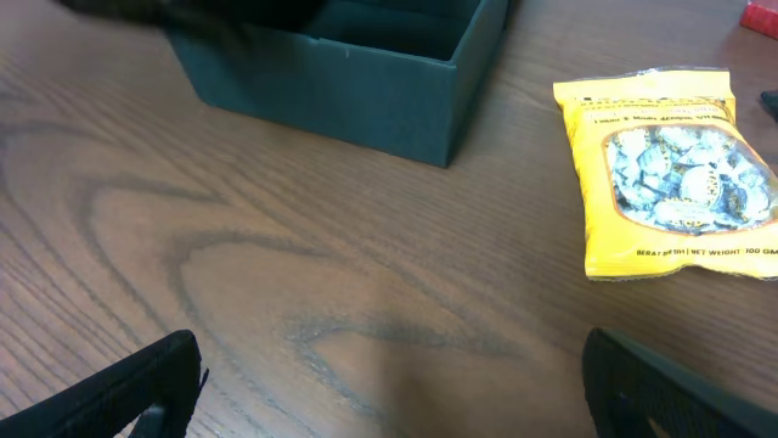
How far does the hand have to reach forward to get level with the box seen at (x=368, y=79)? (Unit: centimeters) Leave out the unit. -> 15.2
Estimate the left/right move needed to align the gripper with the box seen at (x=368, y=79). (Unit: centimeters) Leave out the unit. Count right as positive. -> -1.0
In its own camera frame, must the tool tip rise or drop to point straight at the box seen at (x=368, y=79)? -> up
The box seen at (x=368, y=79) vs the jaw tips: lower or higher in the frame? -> higher
